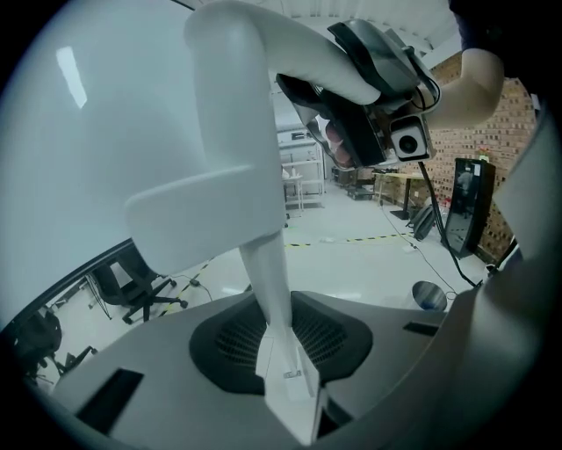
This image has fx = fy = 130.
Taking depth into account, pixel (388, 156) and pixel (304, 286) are 1.12 metres apart.
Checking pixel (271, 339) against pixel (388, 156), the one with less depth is pixel (388, 156).
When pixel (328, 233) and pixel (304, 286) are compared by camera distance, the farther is pixel (328, 233).
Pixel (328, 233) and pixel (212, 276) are 1.56 metres apart.
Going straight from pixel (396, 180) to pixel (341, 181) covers 2.39 metres.
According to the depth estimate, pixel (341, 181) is 4.63 metres from the camera.
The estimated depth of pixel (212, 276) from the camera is 1.26 metres.
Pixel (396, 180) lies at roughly 2.33 metres from the camera.
